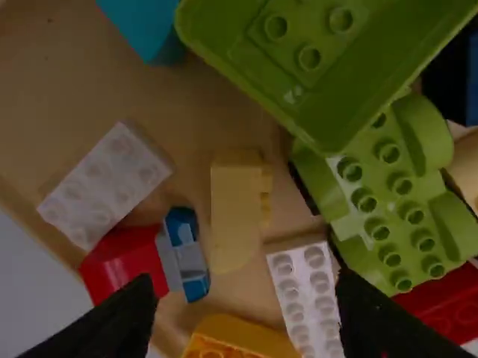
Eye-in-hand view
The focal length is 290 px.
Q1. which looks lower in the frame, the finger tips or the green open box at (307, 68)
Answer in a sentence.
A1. In the frame, the finger tips appear lower than the green open box at (307, 68).

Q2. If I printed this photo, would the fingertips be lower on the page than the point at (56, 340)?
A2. No.

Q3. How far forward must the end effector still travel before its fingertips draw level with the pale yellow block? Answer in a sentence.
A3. Along the gripper's pointing direction, the pale yellow block lies ahead of the fingertips by 30 mm.

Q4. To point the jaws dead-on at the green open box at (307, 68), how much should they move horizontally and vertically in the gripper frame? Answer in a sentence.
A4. The in-plane displacement from the gripper axis to the green open box at (307, 68) amounts to 23 mm right and 63 mm up.

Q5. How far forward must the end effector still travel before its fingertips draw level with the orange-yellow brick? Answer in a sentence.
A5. Along the gripper's pointing direction, the orange-yellow brick lies ahead of the fingertips by 30 mm.

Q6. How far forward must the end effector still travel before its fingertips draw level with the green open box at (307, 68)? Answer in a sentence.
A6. Along the gripper's pointing direction, the green open box lies ahead of the fingertips by 46 mm.

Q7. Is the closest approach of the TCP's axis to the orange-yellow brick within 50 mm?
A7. no

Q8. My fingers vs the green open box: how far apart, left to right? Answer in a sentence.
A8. The left-right offset of the green open box with respect to the end effector is 23 mm right.

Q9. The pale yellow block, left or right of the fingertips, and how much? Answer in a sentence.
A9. The lateral shift required before the jaws line up with the pale yellow block is 5 mm left.

